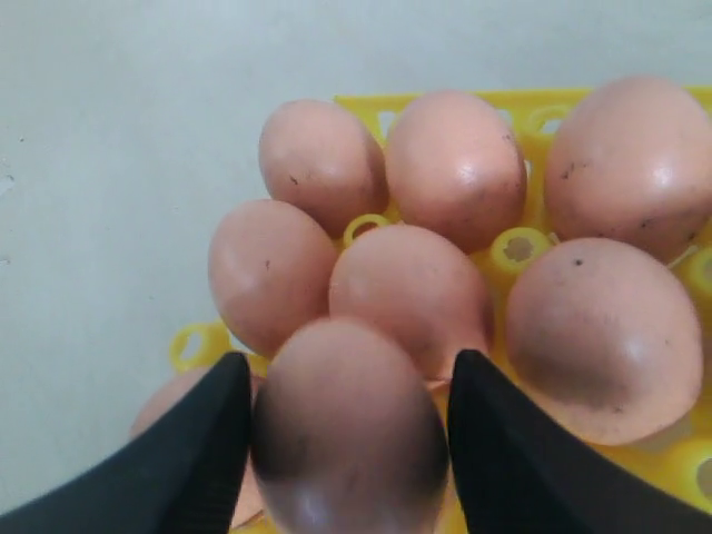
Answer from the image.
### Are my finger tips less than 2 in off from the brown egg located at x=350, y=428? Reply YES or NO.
YES

